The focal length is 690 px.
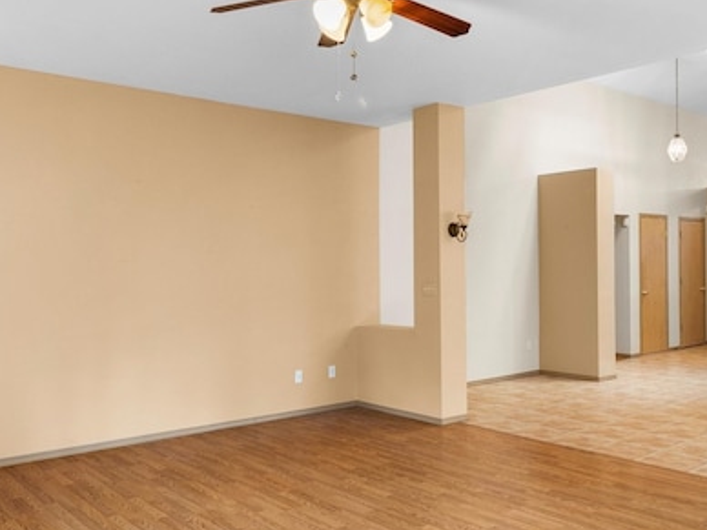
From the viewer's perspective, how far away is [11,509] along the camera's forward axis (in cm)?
412

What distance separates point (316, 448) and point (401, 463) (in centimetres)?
78

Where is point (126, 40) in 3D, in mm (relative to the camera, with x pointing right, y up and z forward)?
(-1401, 1400, 4505)

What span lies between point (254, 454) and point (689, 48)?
13.6ft

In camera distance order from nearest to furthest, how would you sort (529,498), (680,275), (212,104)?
(529,498) < (212,104) < (680,275)

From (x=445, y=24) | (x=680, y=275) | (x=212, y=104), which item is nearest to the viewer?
(x=445, y=24)

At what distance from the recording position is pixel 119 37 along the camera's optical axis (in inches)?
175

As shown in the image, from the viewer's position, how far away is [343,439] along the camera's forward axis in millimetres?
5547

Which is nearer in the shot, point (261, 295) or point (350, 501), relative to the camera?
point (350, 501)

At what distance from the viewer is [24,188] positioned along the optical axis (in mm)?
5169

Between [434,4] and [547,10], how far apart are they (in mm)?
642

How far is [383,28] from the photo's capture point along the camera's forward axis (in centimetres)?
309

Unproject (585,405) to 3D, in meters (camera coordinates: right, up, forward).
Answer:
(2.27, -1.37, 6.51)

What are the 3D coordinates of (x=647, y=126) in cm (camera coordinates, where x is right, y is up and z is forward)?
(440, 207, 992)

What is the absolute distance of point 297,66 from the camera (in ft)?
16.3

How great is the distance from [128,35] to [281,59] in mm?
968

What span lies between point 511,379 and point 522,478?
382 cm

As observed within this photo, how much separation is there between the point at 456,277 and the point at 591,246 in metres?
2.56

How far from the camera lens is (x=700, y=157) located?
10781 millimetres

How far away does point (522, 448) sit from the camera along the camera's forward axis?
16.6ft

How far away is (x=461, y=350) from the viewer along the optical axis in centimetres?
613

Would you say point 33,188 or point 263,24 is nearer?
point 263,24

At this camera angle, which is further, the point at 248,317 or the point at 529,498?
the point at 248,317
